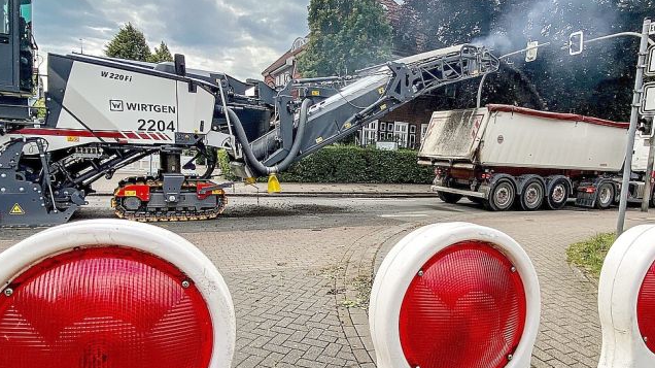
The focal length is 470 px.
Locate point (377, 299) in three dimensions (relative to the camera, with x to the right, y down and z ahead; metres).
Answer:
(0.11, 0.26, 1.03)

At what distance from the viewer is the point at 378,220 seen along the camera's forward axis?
10.5 m

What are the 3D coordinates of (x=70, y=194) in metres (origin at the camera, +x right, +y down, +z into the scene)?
(-4.88, 0.22, 9.41)

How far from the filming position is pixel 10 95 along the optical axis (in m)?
8.66

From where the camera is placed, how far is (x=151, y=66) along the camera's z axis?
9.78 m

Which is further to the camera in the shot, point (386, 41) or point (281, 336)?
point (386, 41)

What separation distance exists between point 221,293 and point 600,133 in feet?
57.2

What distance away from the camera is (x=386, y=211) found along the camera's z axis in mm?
12184

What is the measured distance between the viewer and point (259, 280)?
204 inches

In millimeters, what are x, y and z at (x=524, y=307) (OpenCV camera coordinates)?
(493, 309, 1126)

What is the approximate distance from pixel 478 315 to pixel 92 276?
809 millimetres

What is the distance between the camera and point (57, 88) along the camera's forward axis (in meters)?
8.97

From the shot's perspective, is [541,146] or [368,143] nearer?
[541,146]

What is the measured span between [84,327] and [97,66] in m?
9.32

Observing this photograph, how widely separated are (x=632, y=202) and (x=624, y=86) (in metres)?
7.54

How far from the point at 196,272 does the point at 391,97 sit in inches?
476

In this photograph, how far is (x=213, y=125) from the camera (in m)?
10.5

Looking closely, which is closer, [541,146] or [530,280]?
[530,280]

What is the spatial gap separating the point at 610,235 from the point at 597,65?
55.1 feet

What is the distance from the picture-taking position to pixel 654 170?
16439mm

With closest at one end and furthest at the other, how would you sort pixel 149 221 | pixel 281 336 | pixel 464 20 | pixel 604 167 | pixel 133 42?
pixel 281 336, pixel 149 221, pixel 604 167, pixel 464 20, pixel 133 42

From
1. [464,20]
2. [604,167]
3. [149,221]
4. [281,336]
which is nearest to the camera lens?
[281,336]

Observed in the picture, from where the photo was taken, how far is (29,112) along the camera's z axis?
882cm
